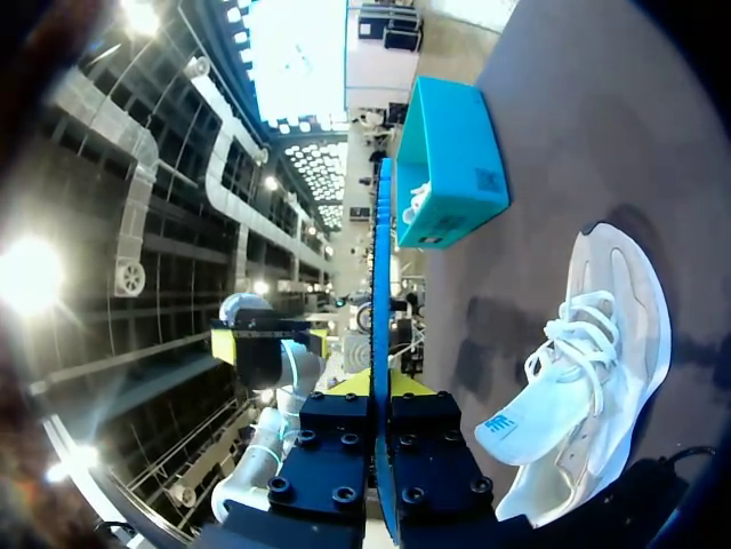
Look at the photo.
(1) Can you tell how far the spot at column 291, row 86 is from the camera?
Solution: Approximately 114.6 cm.
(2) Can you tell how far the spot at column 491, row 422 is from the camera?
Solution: Approximately 13.1 cm.
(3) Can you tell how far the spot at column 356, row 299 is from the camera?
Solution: Approximately 349.0 cm.
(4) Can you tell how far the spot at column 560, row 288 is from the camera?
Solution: Approximately 23.8 cm.
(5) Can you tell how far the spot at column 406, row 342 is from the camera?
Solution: Approximately 281.8 cm.
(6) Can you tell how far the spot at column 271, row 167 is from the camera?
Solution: Approximately 593.4 cm.
